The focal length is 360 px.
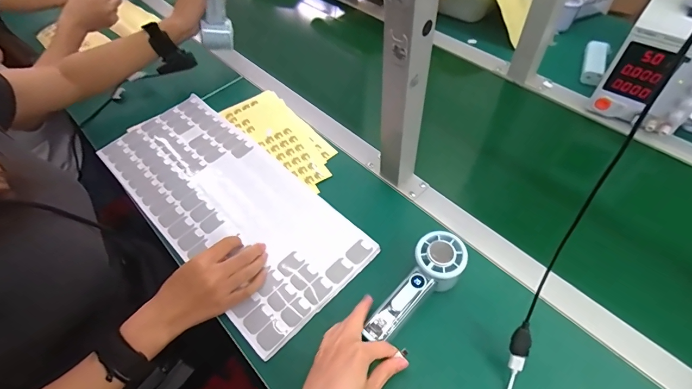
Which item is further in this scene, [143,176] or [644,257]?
[143,176]

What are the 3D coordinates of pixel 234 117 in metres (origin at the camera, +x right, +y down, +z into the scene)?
(-0.204, -0.142, 0.664)

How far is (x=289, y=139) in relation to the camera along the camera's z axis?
0.61 meters

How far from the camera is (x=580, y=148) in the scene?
677 millimetres

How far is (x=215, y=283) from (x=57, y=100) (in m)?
0.48

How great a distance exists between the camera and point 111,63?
661 mm

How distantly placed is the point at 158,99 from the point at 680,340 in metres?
0.95

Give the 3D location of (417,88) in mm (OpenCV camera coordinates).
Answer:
(82, -122, 419)

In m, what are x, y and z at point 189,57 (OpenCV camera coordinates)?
(-0.316, -0.277, 0.736)

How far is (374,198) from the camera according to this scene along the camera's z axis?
0.55m

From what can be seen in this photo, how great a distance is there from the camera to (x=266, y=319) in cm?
43.7

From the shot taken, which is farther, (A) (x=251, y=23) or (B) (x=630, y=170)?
(A) (x=251, y=23)

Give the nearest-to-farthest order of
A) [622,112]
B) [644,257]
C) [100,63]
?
1. [644,257]
2. [622,112]
3. [100,63]

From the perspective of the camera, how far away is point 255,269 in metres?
0.45

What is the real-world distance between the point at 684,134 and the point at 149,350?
0.84 metres

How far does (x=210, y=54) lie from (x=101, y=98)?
22.3 cm

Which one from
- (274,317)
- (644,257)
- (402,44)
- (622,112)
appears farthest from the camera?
(622,112)

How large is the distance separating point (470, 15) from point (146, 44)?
26.43 inches

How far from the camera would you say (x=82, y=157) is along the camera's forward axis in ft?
2.70

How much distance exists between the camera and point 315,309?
442mm

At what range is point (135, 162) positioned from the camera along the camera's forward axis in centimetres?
61.4

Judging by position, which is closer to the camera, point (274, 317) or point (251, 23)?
point (274, 317)

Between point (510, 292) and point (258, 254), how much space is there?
31.8 cm
